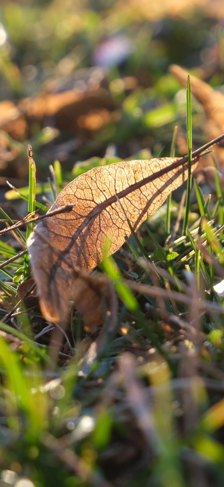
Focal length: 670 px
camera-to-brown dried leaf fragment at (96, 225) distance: 18.1cm
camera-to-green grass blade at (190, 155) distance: 18.6cm
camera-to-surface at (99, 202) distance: 18.3cm
